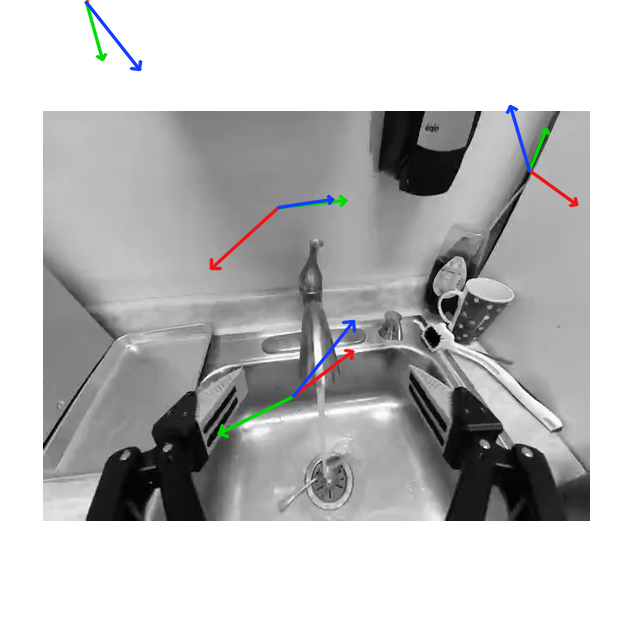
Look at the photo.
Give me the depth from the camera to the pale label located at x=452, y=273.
The depth is 0.461 m.
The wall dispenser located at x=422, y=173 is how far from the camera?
Its depth is about 0.305 m.
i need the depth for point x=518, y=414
About 0.371 m.
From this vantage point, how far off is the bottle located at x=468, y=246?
That's 0.421 m.
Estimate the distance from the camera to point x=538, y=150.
The camera is 0.358 m from point x=538, y=150.
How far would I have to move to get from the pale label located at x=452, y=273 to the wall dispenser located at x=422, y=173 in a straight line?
About 0.239 m.
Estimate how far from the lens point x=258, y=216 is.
About 0.398 m.
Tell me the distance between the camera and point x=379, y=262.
0.507 m or so.
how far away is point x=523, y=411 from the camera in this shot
0.375 m from the camera.
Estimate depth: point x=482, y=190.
0.416 m from the camera.
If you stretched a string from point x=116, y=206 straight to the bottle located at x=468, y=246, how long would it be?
Straight line: 0.676 m.
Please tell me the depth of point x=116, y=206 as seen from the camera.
0.346 m or so.
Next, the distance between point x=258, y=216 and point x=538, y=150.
The distance is about 0.548 m.
